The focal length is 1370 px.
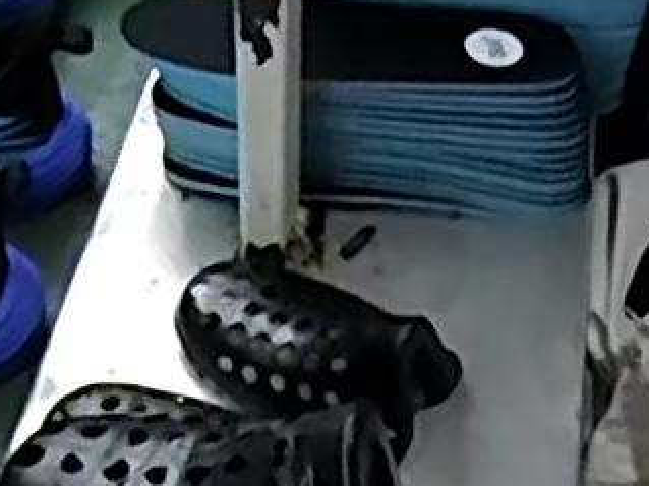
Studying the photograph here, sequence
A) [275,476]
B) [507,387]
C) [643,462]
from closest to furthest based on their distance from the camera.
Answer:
[275,476] → [507,387] → [643,462]

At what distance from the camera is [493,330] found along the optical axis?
0.620m

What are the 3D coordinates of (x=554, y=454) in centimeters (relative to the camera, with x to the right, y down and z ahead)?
(9.9, 9.1, 58.0)

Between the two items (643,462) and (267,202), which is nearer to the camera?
(267,202)

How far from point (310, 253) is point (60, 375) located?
0.443ft

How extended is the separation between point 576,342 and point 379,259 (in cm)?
10.2

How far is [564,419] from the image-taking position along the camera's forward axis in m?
0.591

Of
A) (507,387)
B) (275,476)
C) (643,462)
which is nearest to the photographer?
(275,476)

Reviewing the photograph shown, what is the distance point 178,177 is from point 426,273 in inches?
5.26

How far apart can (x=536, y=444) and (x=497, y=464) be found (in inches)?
0.78

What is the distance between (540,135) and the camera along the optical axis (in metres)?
0.655

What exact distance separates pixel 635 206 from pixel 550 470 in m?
0.302

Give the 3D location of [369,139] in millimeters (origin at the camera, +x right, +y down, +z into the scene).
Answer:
(21, -49, 650)

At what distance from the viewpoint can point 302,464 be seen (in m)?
0.396

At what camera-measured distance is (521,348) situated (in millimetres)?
613

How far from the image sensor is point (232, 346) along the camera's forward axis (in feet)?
1.908

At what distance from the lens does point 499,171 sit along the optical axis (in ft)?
2.172

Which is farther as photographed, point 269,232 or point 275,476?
point 269,232

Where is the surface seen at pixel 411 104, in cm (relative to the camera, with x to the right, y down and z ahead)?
(4.1, -6.5, 64.7)

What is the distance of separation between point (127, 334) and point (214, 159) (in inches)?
3.72

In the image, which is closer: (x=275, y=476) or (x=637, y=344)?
(x=275, y=476)

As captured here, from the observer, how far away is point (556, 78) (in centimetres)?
64.8

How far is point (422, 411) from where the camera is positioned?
1.944 ft
